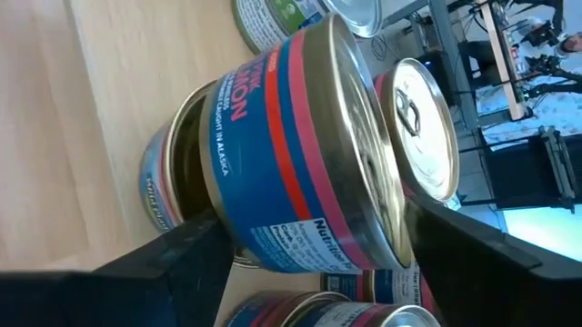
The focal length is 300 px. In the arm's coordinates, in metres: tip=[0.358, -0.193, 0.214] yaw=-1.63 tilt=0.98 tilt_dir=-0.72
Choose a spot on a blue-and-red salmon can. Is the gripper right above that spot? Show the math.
Blue-and-red salmon can: at (302, 178)
Where the gripper would land: (133, 247)
Error right in the image ≈ -0.030 m (measured in the arm's xy plane; from this camera angle, the point appears right of the landing spot)
Error up in the image ≈ 0.002 m
Image right, in the arm's axes = (cos(yaw), sin(yaw)) = (cos(-1.63), sin(-1.63)) = (-0.059, -0.998)
Image up, in the arm's axes = (-sin(yaw), cos(yaw)) = (0.998, -0.059)
Move = error right × image right + error up × image up = -0.030 × (-0.059, -0.998) + 0.002 × (0.998, -0.059) = (0.004, 0.030) m
Goal = tip + move = (0.358, -0.193) + (0.004, 0.030) = (0.362, -0.163) m
Distance to move = √(0.004² + 0.030²) = 0.030 m
Lined up (within 0.02 m)? 0.030 ≥ 0.02, so no
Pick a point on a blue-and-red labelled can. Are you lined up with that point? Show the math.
Blue-and-red labelled can: at (274, 308)
Where the gripper would land: (133, 247)
Error right in the image ≈ 0.019 m
Error up in the image ≈ -0.037 m
Image right, in the arm's axes = (cos(yaw), sin(yaw)) = (cos(-1.63), sin(-1.63)) = (-0.059, -0.998)
Image up, in the arm's axes = (-sin(yaw), cos(yaw)) = (0.998, -0.059)
Move = error right × image right + error up × image up = 0.019 × (-0.059, -0.998) + (-0.037) × (0.998, -0.059) = (-0.038, -0.017) m
Goal = tip + move = (0.358, -0.193) + (-0.038, -0.017) = (0.320, -0.210) m
Distance to move = √((-0.038)² + (-0.017)²) = 0.042 m
Lined up (within 0.02 m)? 0.042 ≥ 0.02, so no
